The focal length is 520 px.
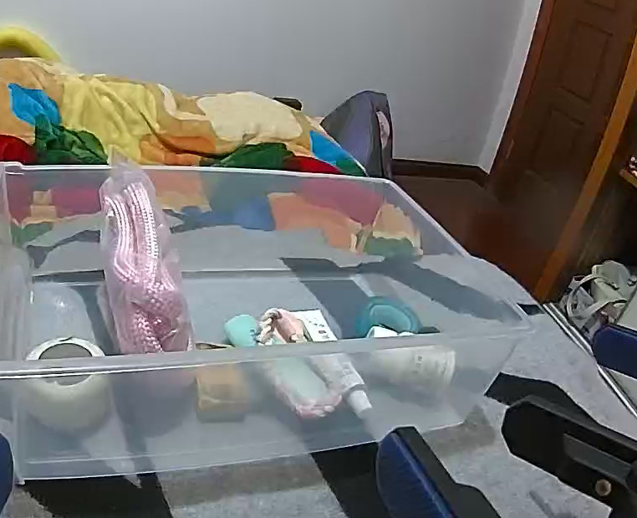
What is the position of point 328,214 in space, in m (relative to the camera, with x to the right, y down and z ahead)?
(0.007, -0.030, 0.348)

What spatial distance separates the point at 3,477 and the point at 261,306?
0.771 ft

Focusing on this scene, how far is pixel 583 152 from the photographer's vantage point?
6.702ft

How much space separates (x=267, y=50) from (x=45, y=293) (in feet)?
5.572

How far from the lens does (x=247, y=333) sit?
0.270 metres

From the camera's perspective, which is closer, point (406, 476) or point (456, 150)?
point (406, 476)

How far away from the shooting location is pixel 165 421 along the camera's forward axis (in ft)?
0.581

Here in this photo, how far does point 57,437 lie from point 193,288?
0.161 m

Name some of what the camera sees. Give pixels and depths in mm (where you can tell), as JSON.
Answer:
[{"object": "tape roll", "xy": [66, 395], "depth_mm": 149}, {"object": "patchwork quilt", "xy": [62, 131], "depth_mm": 716}, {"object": "clear plastic bin", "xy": [430, 424]}, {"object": "bagged pink rope", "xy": [141, 274]}]

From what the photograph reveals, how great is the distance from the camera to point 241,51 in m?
1.732

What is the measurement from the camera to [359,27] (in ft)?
6.186

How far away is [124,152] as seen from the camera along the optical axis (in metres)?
0.790

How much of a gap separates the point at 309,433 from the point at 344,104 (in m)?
1.818

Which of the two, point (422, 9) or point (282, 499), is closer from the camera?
point (282, 499)

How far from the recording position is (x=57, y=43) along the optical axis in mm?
1405

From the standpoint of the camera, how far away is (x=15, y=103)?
0.643 metres

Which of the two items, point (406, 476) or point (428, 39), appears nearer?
point (406, 476)

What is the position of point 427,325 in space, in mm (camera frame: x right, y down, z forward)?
(71, 41, 322)
